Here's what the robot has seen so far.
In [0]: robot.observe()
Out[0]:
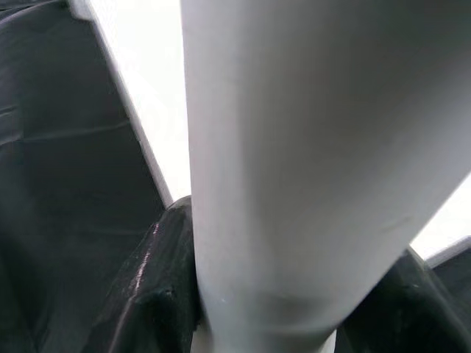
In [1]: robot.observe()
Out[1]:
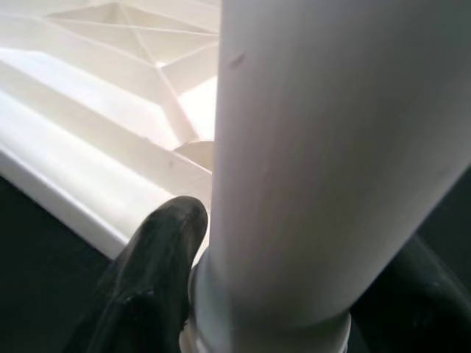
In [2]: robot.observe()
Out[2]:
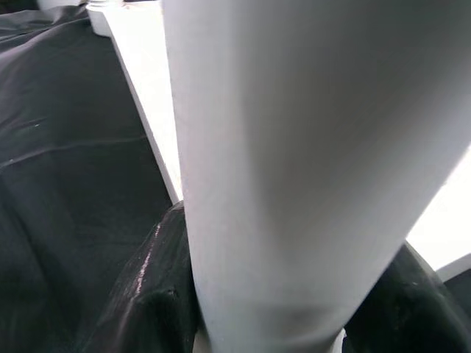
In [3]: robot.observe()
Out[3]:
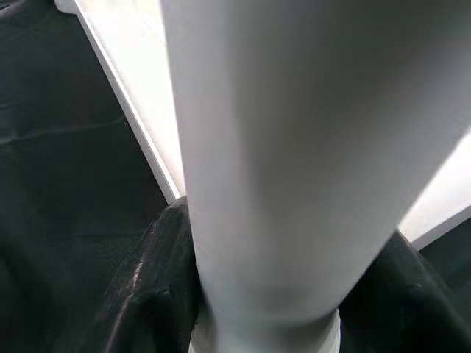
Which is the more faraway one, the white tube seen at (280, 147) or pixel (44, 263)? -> pixel (44, 263)
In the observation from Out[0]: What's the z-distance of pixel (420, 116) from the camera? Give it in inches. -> 1.9
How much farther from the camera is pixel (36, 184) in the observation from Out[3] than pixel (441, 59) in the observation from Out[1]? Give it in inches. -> 7.7
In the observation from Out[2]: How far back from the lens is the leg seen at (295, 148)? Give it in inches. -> 2.0
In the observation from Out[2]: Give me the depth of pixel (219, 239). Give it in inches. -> 2.2
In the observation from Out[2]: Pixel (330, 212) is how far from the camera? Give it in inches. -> 2.2
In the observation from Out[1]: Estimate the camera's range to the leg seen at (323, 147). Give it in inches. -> 2.0
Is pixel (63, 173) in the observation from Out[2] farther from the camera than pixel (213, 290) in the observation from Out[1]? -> Yes.
